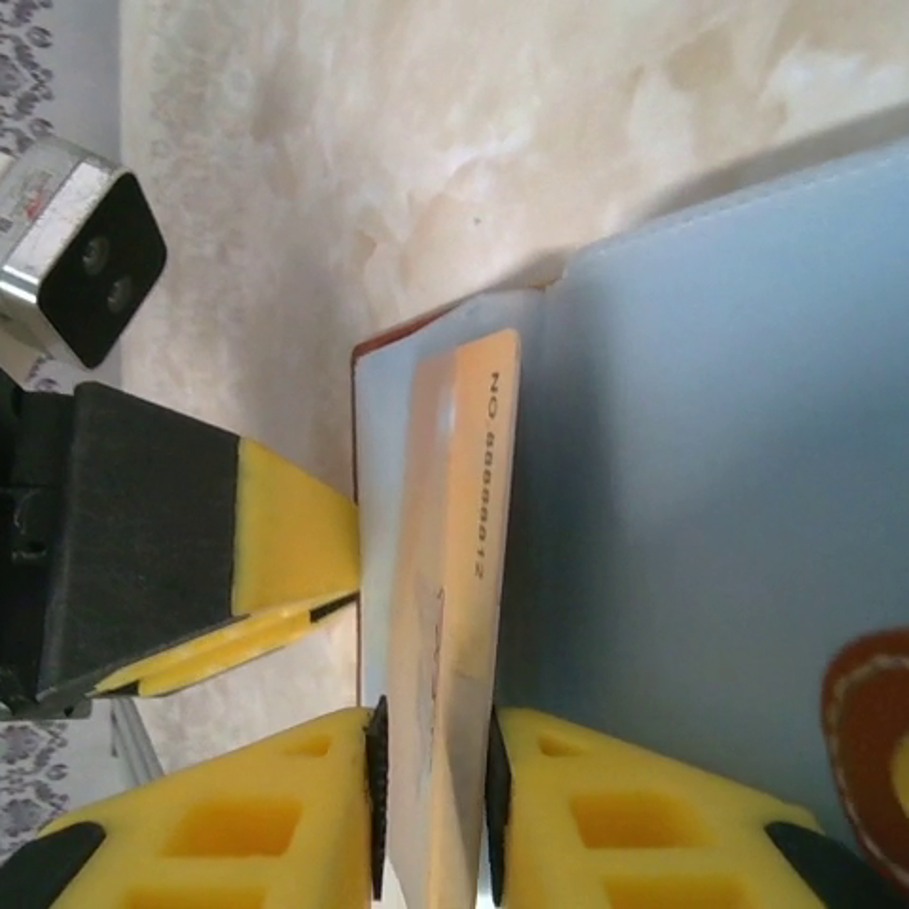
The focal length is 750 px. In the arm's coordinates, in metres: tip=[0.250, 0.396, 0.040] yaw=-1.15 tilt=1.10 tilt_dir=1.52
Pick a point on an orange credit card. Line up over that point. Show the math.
Orange credit card: pixel (463, 396)
Spot straight below the gripper: (437, 744)
Offset right in the picture ≈ 0.002 m
Offset up in the picture ≈ 0.044 m
Picture right, in the arm's axes = (cos(yaw), sin(yaw)) = (cos(-1.15), sin(-1.15)) = (0.408, -0.913)
Picture up, in the arm's axes = (-sin(yaw), cos(yaw)) = (0.913, 0.408)
Move = offset right × picture right + offset up × picture up = 0.002 × (0.408, -0.913) + 0.044 × (0.913, 0.408) = (0.041, 0.016) m
Target = tip + move = (0.250, 0.396) + (0.041, 0.016) = (0.291, 0.412) m
Length of the move = √(0.041² + 0.016²) = 0.044 m
Lined up already (within 0.02 m)? 0.044 ≥ 0.02, so no
